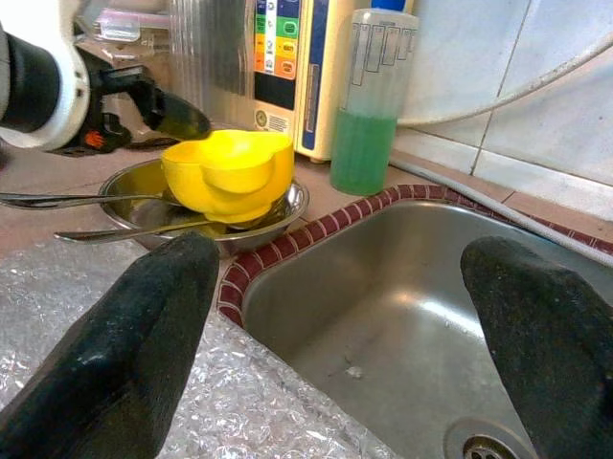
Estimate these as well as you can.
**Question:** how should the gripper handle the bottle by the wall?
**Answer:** Grip it gently and keep it upright.

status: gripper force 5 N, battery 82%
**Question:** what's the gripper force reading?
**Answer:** 5 N

**Question:** Along the viewing direction, how far away is the spot at (434,319)? I need it in centimeters. No need to be exact.
**Answer:** about 46 cm

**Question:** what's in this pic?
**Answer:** A kitchen counter beside a metal sink, with a yellow bowl in a metal bowl, utensils, a bottle of green liquid and bubble wrap, while a robot gripper reaches in from the left.

**Question:** I'm trying to tell which is farther from the camera, the green liquid bottle at (373,100) or the spot at (226,373).
**Answer:** the green liquid bottle at (373,100)

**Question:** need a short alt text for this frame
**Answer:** Wrist camera view of a sink and cluttered kitchen counter.

